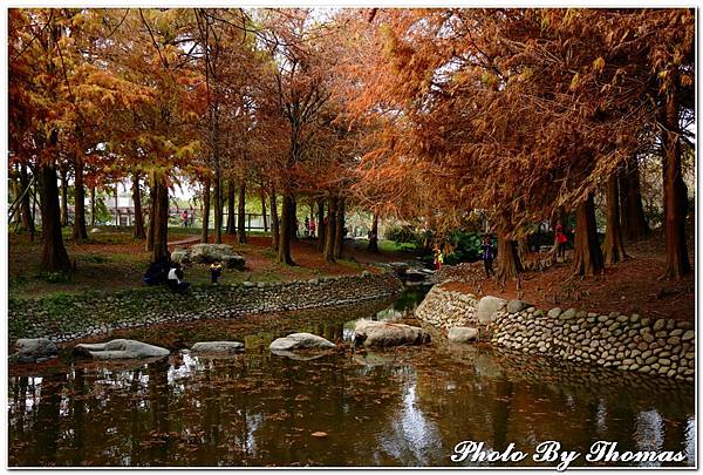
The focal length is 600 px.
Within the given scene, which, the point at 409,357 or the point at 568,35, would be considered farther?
the point at 409,357

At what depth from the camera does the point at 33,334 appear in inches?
423

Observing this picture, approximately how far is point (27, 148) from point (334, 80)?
9.13 metres

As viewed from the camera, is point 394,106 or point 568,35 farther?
point 394,106

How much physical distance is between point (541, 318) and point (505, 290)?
253 centimetres

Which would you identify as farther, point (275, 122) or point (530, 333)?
point (275, 122)

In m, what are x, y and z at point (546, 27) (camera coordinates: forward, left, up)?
(7.20, -2.36, 2.53)

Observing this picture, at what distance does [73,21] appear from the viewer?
32.6 ft

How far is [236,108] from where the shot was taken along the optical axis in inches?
706

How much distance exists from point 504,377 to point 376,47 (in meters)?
7.04

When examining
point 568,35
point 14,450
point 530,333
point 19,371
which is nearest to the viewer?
point 14,450

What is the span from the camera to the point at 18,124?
16.6 feet

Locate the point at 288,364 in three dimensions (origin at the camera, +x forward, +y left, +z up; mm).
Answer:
(9391, 988, -1995)

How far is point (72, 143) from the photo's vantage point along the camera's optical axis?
38.1ft

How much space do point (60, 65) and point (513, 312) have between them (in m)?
9.32

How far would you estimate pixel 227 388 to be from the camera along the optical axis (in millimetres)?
7762

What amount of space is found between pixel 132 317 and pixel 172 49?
5.65m

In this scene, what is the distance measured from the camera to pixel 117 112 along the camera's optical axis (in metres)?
12.2

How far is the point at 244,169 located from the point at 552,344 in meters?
10.4

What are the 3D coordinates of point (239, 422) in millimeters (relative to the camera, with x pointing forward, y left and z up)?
(6305, 1184, -1960)

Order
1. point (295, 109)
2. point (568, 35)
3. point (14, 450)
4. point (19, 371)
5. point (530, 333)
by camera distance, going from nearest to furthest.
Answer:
point (14, 450) < point (568, 35) < point (19, 371) < point (530, 333) < point (295, 109)

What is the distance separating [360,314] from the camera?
15883mm

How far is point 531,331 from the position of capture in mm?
10812
